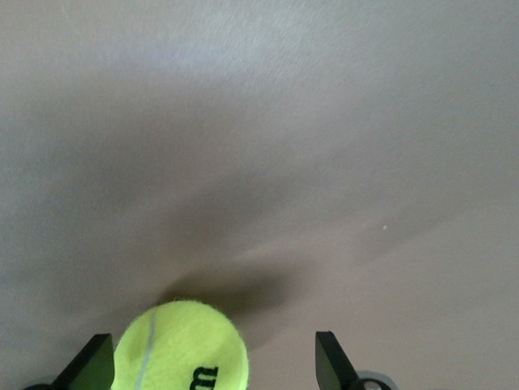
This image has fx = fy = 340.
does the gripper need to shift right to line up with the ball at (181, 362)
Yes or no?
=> No.
